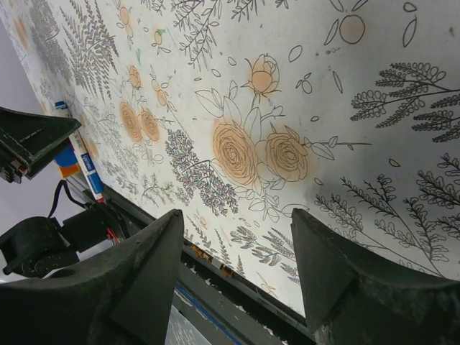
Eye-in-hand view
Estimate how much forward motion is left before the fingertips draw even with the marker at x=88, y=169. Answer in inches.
9.0 in.
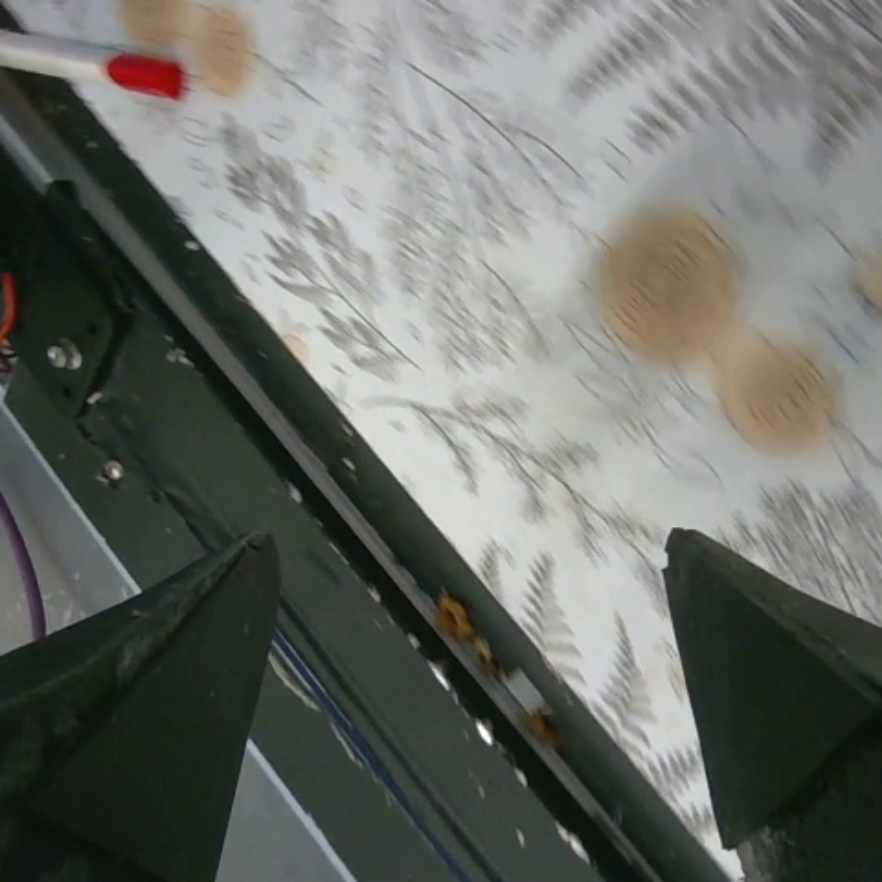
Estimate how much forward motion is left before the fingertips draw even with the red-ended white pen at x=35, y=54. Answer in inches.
9.2 in.
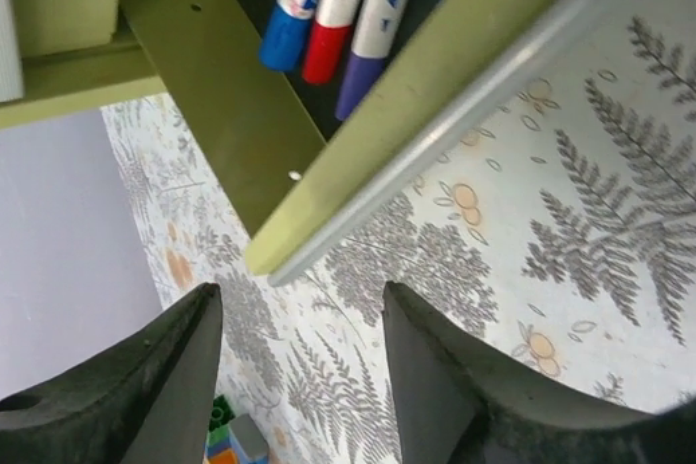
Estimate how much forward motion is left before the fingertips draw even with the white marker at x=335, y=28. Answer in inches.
4.0 in.
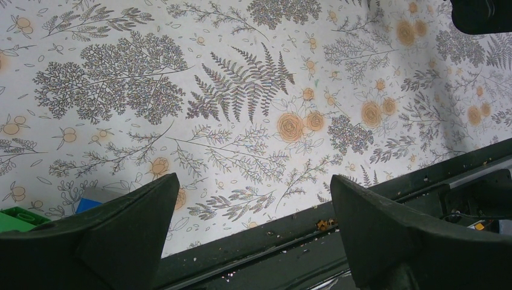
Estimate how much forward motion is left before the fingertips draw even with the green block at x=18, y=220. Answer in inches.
0.5 in.
